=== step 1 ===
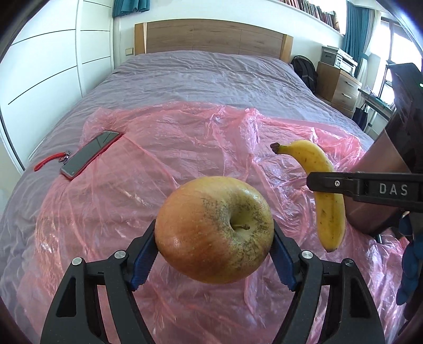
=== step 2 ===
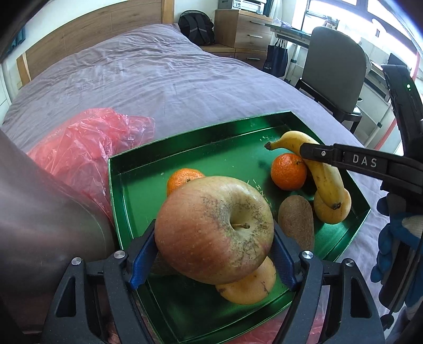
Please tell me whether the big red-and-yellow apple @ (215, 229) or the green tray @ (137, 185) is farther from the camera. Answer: green tray
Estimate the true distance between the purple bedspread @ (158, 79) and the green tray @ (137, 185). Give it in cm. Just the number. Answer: 31.5
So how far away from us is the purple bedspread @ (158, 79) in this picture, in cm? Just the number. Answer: 34.8
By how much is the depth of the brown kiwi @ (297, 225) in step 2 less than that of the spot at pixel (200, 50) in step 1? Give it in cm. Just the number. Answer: 101.1
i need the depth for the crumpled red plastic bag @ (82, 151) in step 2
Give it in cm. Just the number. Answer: 14.6
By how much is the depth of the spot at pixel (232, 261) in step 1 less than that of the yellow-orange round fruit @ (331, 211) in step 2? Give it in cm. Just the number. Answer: 7.4
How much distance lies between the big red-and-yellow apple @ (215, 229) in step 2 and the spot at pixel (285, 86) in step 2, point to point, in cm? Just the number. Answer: 50.4
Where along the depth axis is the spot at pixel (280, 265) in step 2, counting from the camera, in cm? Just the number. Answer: 7.4
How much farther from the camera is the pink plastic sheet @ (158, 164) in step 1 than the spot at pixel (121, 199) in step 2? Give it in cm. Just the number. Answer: 6.4
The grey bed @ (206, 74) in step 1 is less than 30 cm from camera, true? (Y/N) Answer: N
